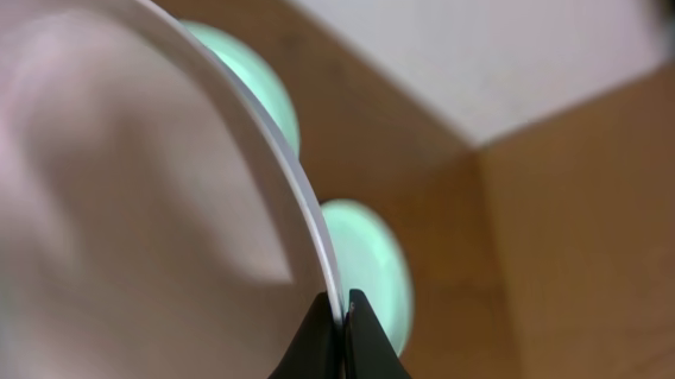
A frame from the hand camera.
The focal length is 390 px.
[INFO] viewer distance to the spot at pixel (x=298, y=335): 7.5 centimetres
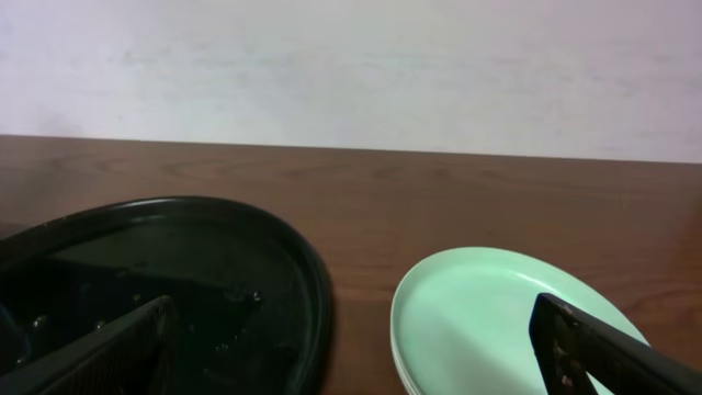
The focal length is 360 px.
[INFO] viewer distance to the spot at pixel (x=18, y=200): 48.5 centimetres
